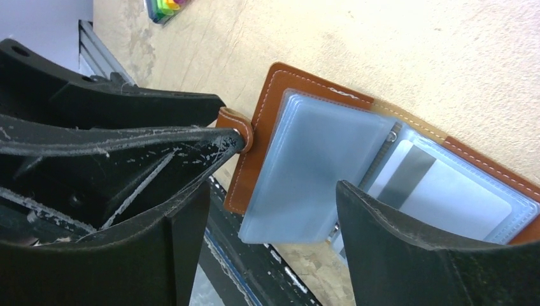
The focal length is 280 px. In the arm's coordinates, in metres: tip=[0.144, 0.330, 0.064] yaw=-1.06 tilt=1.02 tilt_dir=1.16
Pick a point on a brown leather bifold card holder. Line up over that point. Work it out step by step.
Brown leather bifold card holder: at (419, 166)
Spot straight below the gripper: (272, 185)
Offset right in the picture ≈ 0.060 m
Offset up in the picture ≈ 0.012 m
Picture right, in the arm's axes = (cos(yaw), sin(yaw)) = (cos(-1.06), sin(-1.06)) = (0.489, -0.872)
Picture up, in the arm's axes = (-sin(yaw), cos(yaw)) = (0.872, 0.489)
Move = offset right · picture right + offset up · picture up = 0.060 · (0.489, -0.872) + 0.012 · (0.872, 0.489) = (0.040, -0.046) m
Target = tip + move = (0.144, 0.330) + (0.040, -0.046) = (0.184, 0.284) m
Distance to move = √(0.040² + (-0.046)²) = 0.061 m
Lined up before moving (within 0.02 m)? 0.061 ≥ 0.02, so no
